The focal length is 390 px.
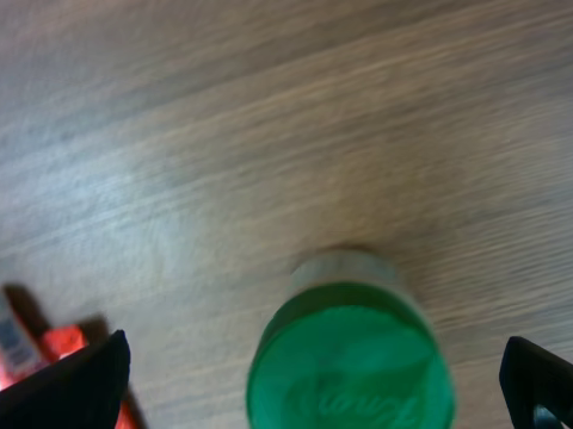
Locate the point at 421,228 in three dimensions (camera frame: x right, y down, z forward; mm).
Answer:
(69, 7, 193)

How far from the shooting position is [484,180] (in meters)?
0.19

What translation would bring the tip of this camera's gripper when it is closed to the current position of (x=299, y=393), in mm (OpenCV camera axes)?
(-3, 19, 21)

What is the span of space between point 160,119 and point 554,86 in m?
0.20

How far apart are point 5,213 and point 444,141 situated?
24.0cm

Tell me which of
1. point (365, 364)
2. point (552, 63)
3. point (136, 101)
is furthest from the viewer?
point (136, 101)

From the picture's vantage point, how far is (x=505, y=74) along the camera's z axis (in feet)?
0.59

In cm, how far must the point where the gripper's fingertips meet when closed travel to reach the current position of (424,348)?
3.7

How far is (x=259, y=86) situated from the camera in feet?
0.65

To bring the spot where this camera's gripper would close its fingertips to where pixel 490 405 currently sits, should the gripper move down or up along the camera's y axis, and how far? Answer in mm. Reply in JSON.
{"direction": "down", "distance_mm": 68}

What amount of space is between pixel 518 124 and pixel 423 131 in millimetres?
46

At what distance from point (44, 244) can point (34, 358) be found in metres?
0.06

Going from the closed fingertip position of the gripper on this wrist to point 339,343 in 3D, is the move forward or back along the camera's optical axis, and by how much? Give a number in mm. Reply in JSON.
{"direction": "forward", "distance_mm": 18}

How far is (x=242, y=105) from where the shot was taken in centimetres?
19.9

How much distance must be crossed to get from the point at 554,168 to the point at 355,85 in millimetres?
107

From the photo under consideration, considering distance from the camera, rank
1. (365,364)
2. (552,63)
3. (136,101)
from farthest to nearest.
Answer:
(136,101), (552,63), (365,364)

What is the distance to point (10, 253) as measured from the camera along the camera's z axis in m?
0.23

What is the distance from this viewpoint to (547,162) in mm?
180

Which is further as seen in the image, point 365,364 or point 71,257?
point 71,257

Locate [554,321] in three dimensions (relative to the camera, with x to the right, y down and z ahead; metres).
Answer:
(0.138, 0.055, 0.188)

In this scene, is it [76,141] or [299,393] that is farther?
[76,141]

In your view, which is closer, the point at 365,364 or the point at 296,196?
the point at 365,364

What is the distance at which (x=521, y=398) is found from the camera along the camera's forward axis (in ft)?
0.27

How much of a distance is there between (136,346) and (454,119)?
21.0 centimetres

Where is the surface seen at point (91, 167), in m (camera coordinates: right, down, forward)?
(-0.104, -0.025, 0.215)

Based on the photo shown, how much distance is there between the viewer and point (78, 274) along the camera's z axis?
22.4 centimetres

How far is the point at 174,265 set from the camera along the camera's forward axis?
0.21 meters
